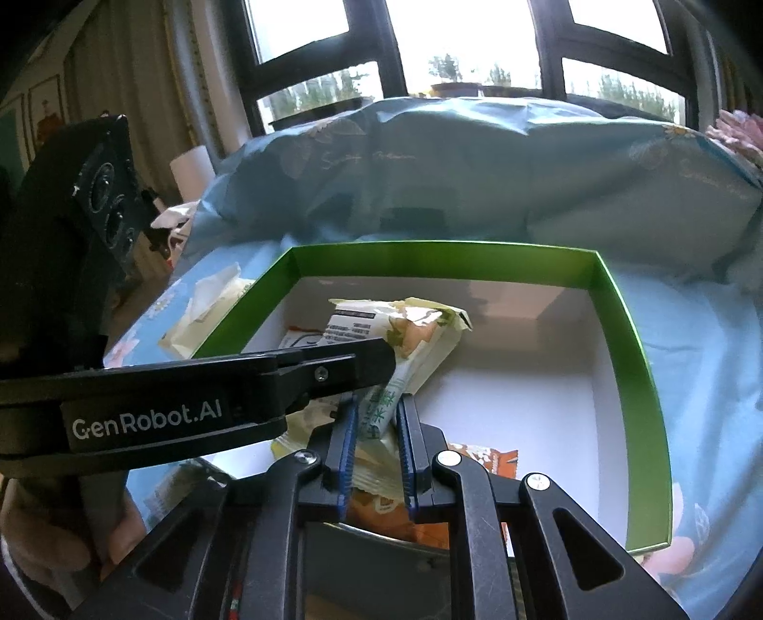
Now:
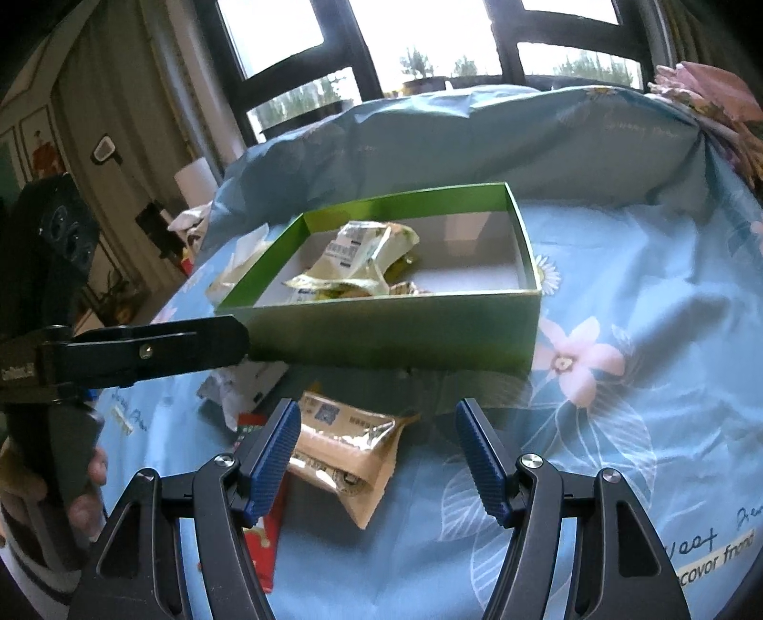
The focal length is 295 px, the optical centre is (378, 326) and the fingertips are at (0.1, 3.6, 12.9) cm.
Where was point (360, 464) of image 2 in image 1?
out of view
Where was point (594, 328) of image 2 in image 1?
[678, 509]
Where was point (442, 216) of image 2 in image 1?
[496, 282]
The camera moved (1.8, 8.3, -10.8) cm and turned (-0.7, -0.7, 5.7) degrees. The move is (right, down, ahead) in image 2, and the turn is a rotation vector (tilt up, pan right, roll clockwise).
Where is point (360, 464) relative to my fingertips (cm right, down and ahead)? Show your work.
Same point in image 1: out of view, so can't triangulate
Depth ≈ 14.5 cm
Right of the camera ≈ -1.0 cm
Down from the camera ≈ 7.4 cm
Offset = (right, down, depth) - fingertips = (-1.0, 7.4, 14.5) - (0.1, 3.6, 12.9) = (-1.1, 3.8, 1.6) cm
Between the fingers? no
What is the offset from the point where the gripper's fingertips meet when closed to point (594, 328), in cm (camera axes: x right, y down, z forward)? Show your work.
Same point in image 1: (678, 509)
Lens distortion: too large to triangulate
Depth ≈ 17.9 cm
Right of the camera ≈ 16.3 cm
Down from the camera ≈ 0.2 cm
Offset = (right, down, depth) - fingertips = (16.3, 0.2, 17.9) - (0.1, 3.6, 12.9) = (16.2, -3.4, 5.0) cm
Between the fingers? no
